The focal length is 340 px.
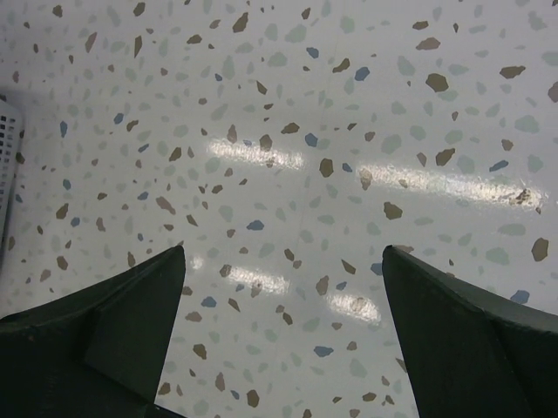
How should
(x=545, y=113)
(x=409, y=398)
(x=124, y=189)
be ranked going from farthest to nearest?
(x=124, y=189)
(x=409, y=398)
(x=545, y=113)

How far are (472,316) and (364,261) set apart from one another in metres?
0.26

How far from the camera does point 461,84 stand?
0.31m

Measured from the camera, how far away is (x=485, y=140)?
30.8 centimetres

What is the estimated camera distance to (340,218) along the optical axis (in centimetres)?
34.4

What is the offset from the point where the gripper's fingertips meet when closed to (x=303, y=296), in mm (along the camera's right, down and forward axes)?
(20, 67, 204)

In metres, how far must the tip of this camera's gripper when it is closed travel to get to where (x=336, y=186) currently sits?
0.21

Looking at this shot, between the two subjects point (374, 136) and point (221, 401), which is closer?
point (374, 136)

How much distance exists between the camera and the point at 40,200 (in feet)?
1.49

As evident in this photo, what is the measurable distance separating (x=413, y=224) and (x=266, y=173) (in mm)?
157

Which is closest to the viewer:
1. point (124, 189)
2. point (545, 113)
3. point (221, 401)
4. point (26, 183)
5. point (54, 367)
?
point (54, 367)

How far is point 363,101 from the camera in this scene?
339mm

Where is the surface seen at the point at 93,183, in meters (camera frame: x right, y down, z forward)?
(-0.243, -0.039, 0.430)

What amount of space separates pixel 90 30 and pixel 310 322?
452 millimetres

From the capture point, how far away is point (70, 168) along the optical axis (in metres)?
0.44

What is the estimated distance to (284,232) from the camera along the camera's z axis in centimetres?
36.0

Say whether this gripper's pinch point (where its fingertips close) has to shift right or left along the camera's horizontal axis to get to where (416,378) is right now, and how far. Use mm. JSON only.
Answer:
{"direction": "right", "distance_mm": 44}

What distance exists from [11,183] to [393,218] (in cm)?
50.5

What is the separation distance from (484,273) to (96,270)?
1.428 ft

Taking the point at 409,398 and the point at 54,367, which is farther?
the point at 409,398

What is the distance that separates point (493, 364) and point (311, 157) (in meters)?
0.30

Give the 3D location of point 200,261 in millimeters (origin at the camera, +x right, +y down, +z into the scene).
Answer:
(-97, 53, 387)

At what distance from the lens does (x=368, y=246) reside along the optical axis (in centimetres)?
33.6

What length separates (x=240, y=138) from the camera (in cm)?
37.5

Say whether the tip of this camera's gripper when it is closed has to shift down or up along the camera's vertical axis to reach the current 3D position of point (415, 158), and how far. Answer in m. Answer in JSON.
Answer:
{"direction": "up", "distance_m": 0.071}

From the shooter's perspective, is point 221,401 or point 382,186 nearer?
point 382,186

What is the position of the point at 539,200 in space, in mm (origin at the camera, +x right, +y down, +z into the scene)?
(221, -12, 296)
